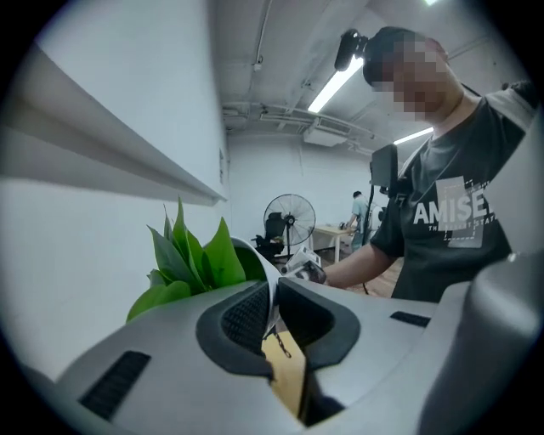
[request] Find the depth of the spot at pixel (290, 268). Answer in m.
[reply] Around 0.31 m.
[request] Estimate depth: the spot at pixel (316, 157). Answer in m.
[reply] About 2.92 m.
[request] In this picture, how far from the camera is the spot at pixel (303, 196)? Answer in m.
[reply] 2.84 m or so.
[request] Which is at less depth: the spot at pixel (217, 201) or the spot at pixel (299, 269)?
[reply] The spot at pixel (299, 269) is closest.
[request] distance camera the spot at pixel (298, 236)
Answer in m.
[reply] Somewhere near 1.84 m.
[request] Estimate the camera's range to the spot at pixel (249, 179). Answer in m.
[reply] Depth: 2.67 m.
[request] If I drew a straight line from the spot at pixel (290, 268) to the spot at pixel (217, 201), how long would it be? Answer in m.
[reply] Best guess: 1.99 m.
